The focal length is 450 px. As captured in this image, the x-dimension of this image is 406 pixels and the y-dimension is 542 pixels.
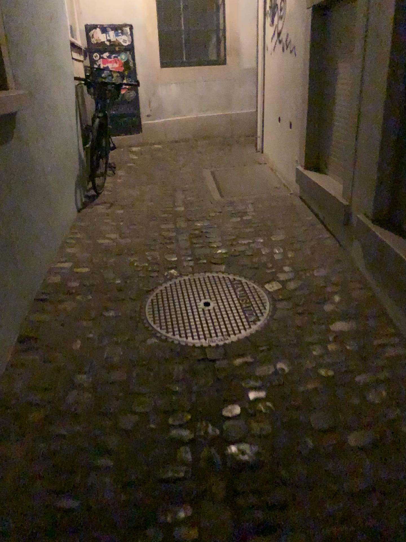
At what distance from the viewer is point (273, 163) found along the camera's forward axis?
4676mm

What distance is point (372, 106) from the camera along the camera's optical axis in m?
2.24

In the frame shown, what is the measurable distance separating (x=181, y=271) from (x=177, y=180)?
1906 mm

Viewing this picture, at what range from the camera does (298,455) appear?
1534 millimetres

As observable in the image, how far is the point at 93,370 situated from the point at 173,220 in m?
1.79

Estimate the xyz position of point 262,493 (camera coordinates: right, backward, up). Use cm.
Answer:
(19, -142, -72)

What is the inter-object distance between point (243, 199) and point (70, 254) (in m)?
1.62

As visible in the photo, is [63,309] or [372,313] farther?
[63,309]

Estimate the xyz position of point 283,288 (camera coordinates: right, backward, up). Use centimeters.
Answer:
(46, -256, -13)

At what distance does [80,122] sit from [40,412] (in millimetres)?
2928

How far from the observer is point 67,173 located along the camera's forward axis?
3355mm

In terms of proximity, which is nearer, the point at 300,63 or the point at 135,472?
the point at 135,472

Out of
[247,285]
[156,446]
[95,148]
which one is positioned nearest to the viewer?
[156,446]

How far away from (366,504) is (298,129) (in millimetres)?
3149

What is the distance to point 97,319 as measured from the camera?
2330mm

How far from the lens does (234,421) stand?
1.69 metres

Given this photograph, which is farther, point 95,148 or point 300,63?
point 95,148

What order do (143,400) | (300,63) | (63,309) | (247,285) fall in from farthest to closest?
(300,63), (247,285), (63,309), (143,400)

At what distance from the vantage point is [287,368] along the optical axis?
1.94 m

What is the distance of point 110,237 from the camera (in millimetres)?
3242

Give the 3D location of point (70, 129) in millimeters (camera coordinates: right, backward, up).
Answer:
(-1029, -3486, 1056)

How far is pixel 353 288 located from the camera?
2447 mm

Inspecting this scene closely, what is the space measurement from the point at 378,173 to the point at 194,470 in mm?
1652
